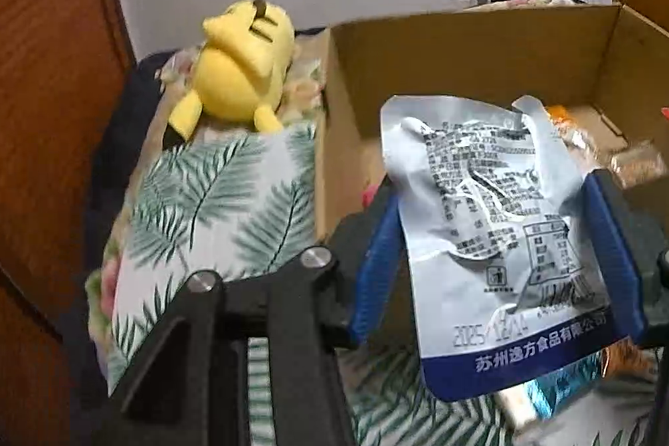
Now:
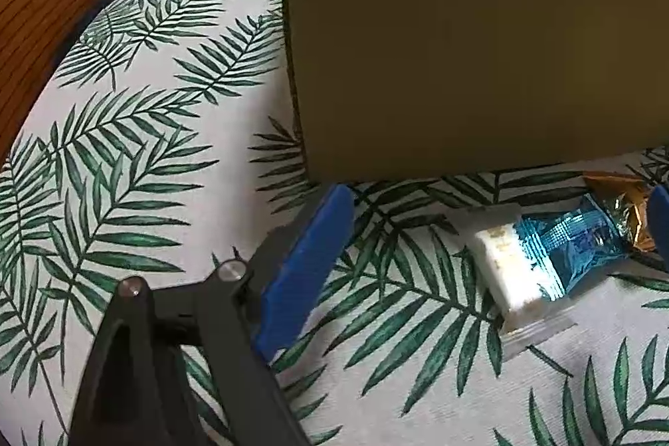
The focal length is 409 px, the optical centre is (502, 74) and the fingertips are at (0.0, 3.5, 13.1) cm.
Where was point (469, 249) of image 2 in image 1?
[491, 393]
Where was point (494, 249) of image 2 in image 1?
[509, 396]
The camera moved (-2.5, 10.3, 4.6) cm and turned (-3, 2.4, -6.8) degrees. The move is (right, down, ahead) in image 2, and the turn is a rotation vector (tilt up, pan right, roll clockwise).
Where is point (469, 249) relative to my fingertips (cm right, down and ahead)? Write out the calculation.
Match in image 1: (491, 393)
Lens distortion: too large to triangulate
Depth by eye ≈ 15.8 cm
Right of the camera ≈ -1.3 cm
Down from the camera ≈ 7.3 cm
From the fingertips = (right, down, depth) − fingertips = (-1.3, 7.3, 15.8) − (0.0, 3.5, 13.1) = (-1.3, 3.8, 2.7) cm
Between the fingers? no
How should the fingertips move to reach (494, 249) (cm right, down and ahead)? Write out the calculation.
Match in image 1: (509, 396)
Lens distortion: too large to triangulate
Depth by eye ≈ 14.7 cm
Right of the camera ≈ -0.3 cm
Down from the camera ≈ 6.7 cm
From the fingertips = (right, down, depth) − fingertips = (-0.3, 6.7, 14.7) − (0.0, 3.5, 13.1) = (-0.3, 3.2, 1.6) cm
Between the fingers? no
